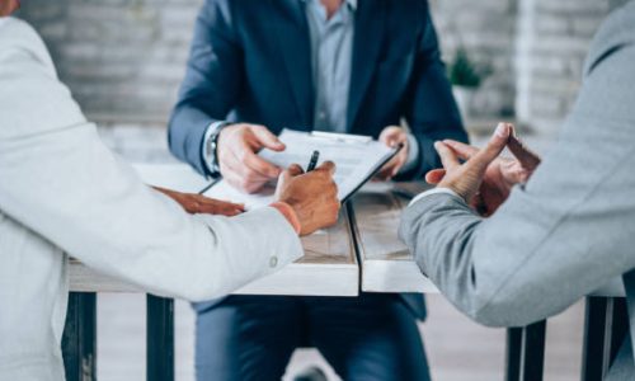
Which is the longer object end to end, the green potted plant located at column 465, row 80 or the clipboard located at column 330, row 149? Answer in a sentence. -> Between the green potted plant located at column 465, row 80 and the clipboard located at column 330, row 149, the one that would be longer end to end is the clipboard.
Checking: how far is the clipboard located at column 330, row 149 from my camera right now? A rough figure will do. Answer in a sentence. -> Measured from the camera, the clipboard located at column 330, row 149 is 6ft away.
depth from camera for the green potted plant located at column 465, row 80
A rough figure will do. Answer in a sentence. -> Relative to the camera, the green potted plant located at column 465, row 80 sits at a depth of 12ft.
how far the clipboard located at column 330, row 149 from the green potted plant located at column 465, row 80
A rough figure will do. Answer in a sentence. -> The straight-line distance between the clipboard located at column 330, row 149 and the green potted plant located at column 465, row 80 is 7ft.
